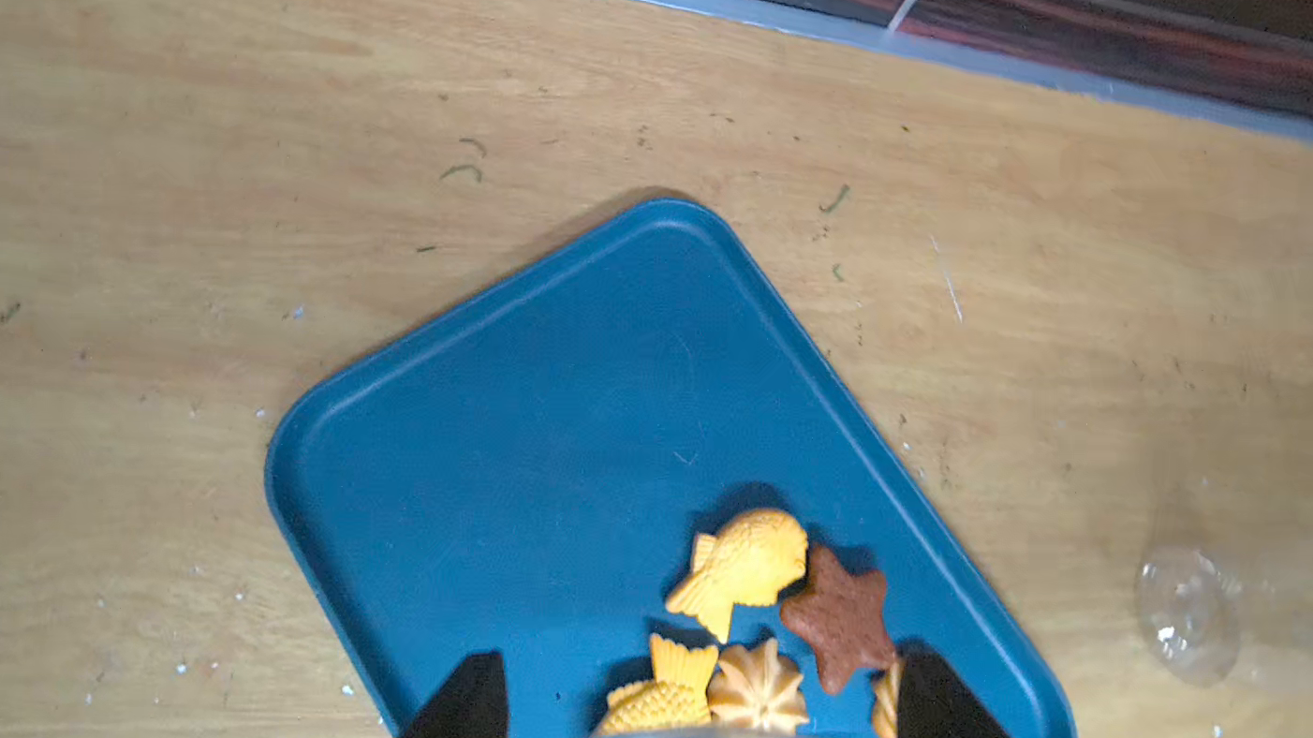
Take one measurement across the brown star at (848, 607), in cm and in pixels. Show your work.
Real size ≈ 4.4 cm
Endpoints: (797, 634), (887, 588)
Size in pixels = √((887 - 797)² + (634 - 588)²) = 101 px
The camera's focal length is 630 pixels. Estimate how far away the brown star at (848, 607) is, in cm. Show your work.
Depth = focal length · real size / size in pixels = 630 · 4.4 / 101 = 27.4 cm
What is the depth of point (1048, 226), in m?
0.383
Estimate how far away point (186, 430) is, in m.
0.241
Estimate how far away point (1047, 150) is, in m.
0.404
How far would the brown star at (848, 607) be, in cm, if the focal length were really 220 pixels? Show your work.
Depth = focal length · real size / size in pixels = 220 · 4.4 / 101 = 9.6 cm
